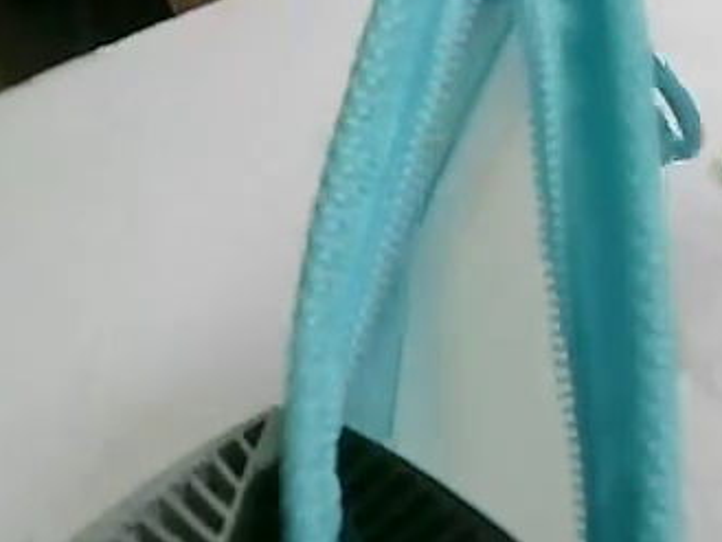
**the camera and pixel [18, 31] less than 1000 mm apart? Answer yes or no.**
No

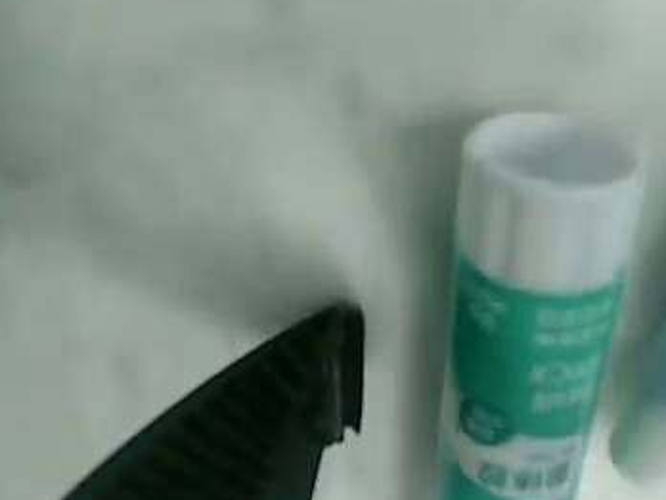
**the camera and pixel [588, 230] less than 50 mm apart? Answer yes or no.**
No

